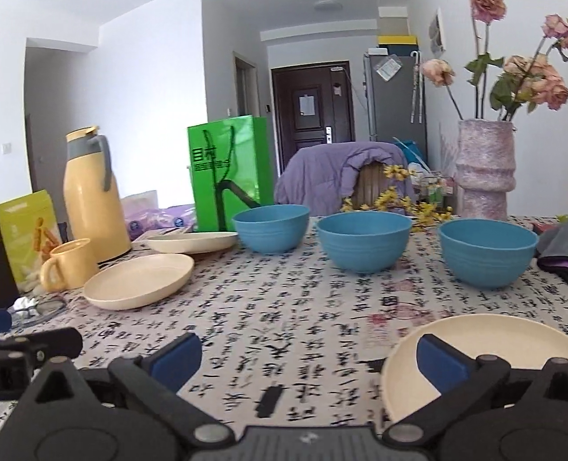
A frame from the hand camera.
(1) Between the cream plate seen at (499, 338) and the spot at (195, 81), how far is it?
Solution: 3.05 m
